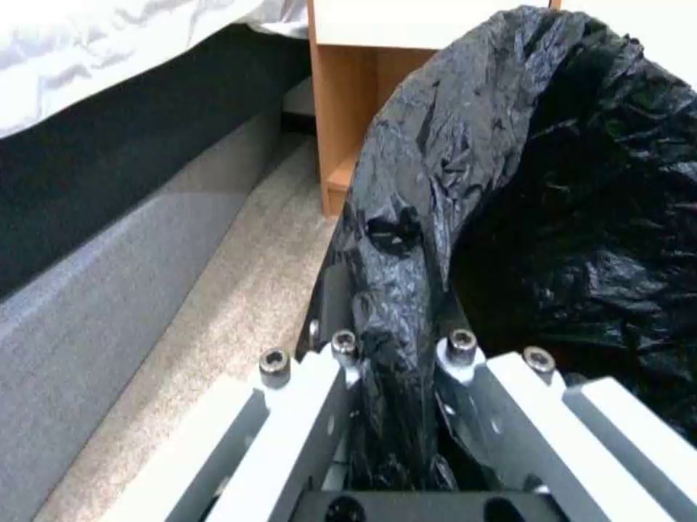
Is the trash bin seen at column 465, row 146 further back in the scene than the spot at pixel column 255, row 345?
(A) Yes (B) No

(B)

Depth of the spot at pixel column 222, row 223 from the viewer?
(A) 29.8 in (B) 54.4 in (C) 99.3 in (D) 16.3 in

(A)

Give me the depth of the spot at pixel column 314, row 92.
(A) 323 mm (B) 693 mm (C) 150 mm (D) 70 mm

(B)

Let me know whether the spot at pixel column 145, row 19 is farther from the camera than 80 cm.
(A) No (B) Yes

(A)

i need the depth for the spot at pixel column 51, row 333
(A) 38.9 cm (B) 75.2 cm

(A)

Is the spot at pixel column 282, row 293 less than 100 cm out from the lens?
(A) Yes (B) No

(A)

